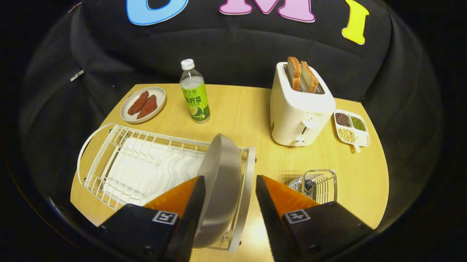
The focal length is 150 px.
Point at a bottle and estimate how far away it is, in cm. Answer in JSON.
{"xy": [194, 91], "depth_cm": 32.4}
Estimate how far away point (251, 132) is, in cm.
39.9
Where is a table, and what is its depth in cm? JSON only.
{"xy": [246, 111], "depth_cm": 45.9}
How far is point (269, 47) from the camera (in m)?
0.461
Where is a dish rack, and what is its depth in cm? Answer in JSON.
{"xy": [140, 164], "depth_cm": 30.9}
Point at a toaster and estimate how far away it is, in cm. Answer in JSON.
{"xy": [299, 109], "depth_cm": 25.3}
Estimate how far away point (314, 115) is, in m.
0.255
